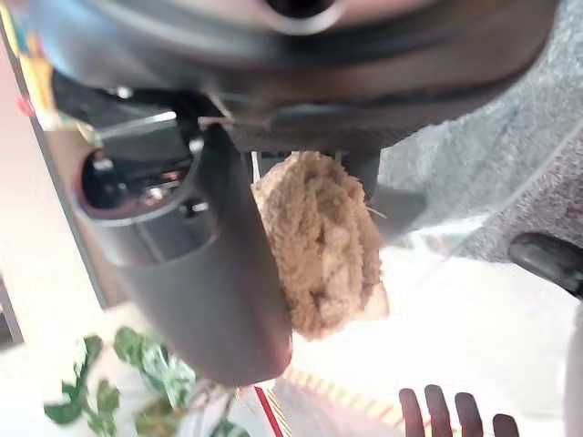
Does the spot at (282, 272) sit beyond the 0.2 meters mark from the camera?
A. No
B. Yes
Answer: A
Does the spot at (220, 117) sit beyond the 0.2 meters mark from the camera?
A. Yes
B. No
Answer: B
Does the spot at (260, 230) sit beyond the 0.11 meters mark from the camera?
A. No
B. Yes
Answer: A
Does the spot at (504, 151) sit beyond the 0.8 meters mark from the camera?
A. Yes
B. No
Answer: B
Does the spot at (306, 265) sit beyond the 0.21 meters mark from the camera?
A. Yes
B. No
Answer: B
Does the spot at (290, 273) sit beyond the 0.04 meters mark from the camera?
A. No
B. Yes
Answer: B
